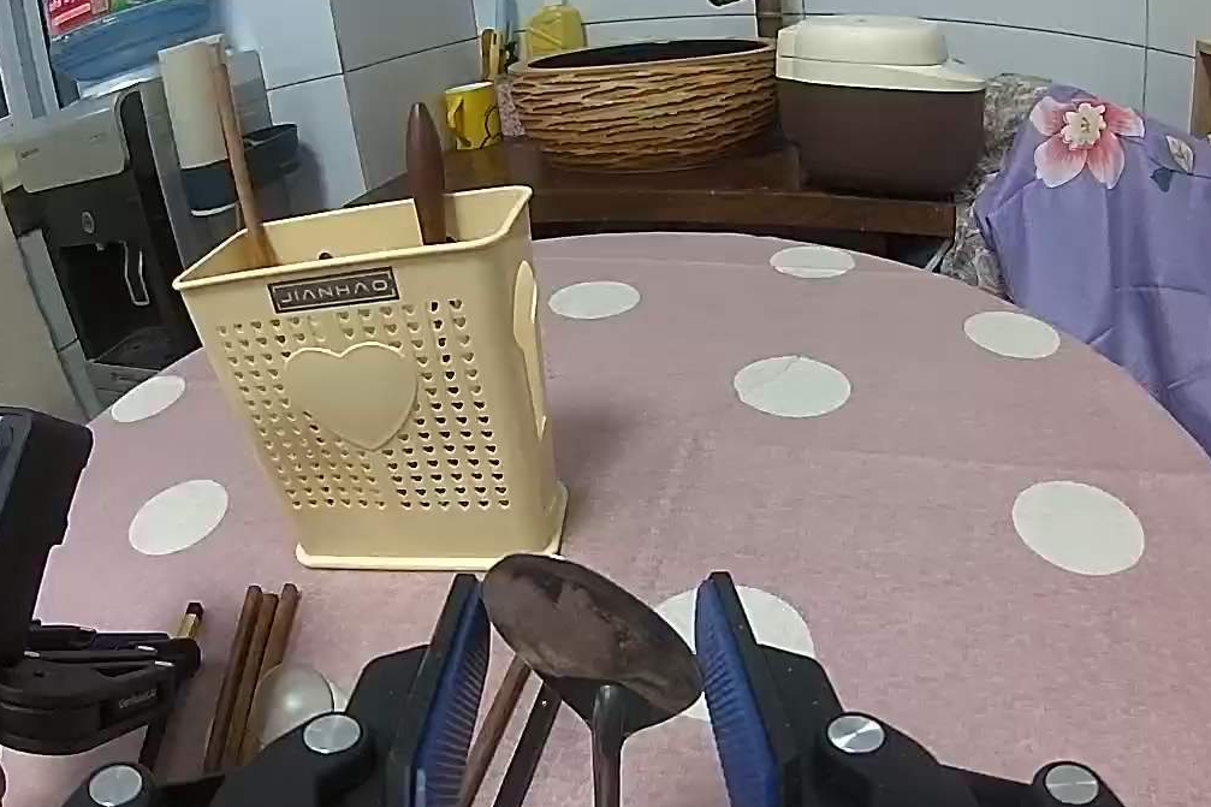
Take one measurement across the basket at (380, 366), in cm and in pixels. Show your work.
True size ≈ 16.7 cm
Opposite edges: (348, 208), (393, 568)
Size in pixels = √((393 − 348)² + (568 − 208)²) = 363 px
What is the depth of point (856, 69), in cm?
64.4
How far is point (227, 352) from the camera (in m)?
0.276
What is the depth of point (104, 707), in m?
0.177
